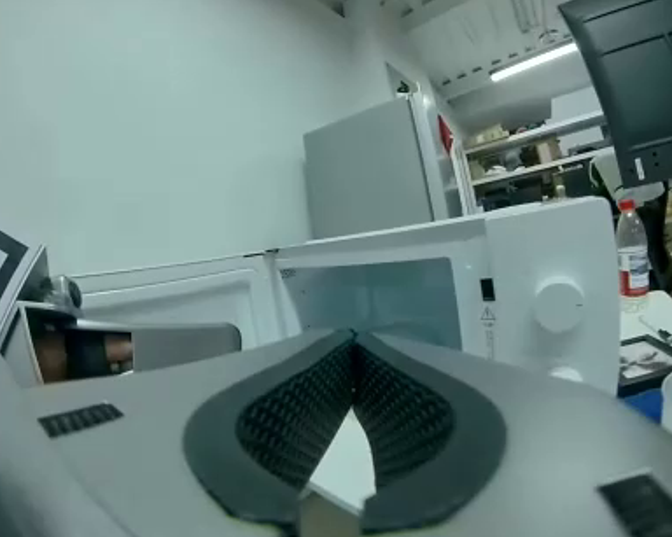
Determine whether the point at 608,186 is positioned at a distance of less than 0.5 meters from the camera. nope
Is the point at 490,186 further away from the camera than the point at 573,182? yep
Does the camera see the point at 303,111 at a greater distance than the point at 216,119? yep
